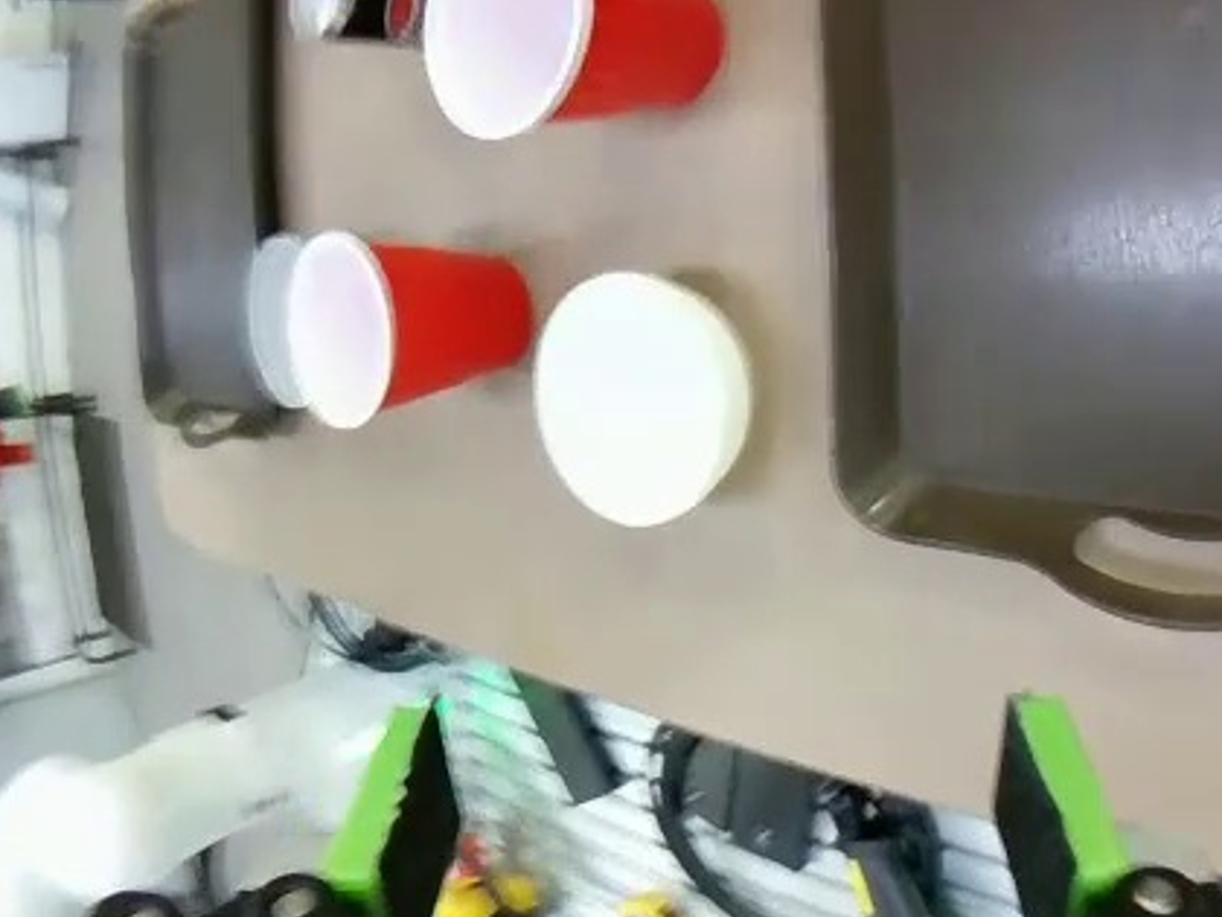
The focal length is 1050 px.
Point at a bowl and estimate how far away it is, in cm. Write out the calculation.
Pixel: (641, 397)
Opposite edges: (643, 272), (643, 525)
Apparent span = 525 − 272 = 253 px
True span ≈ 11.3 cm
Distance from the camera = focal length × true span / apparent span = 1050 × 11.3 / 253 = 46.9 cm
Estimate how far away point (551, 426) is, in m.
0.504
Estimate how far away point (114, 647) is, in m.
3.957
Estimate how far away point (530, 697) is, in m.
0.838
